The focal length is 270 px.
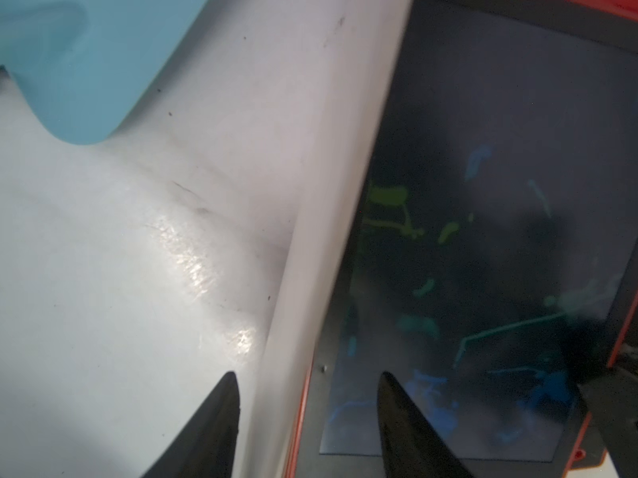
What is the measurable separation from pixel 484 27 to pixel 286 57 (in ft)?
0.228

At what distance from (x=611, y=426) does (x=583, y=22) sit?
0.142 m

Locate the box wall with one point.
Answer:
(308, 207)

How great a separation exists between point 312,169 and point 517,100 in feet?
0.258

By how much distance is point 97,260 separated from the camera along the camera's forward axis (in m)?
0.103

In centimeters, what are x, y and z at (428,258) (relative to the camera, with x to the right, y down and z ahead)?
(4.4, 0.7, 10.9)

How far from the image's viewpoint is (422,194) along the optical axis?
0.338 feet

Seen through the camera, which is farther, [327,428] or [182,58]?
[327,428]

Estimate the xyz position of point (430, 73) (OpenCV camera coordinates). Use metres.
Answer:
(0.039, -0.055, 0.094)

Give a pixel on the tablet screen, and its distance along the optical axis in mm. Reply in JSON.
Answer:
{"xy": [516, 207], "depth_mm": 107}

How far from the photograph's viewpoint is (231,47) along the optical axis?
0.307ft

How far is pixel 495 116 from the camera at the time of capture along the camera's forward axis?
9.9 cm

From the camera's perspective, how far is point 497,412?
12.6 cm

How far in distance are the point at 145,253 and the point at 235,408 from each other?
6.7 cm

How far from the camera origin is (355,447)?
12.1 centimetres

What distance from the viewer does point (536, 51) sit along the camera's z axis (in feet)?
0.314

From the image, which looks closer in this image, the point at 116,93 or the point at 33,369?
the point at 116,93

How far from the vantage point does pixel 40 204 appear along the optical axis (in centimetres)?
9.6
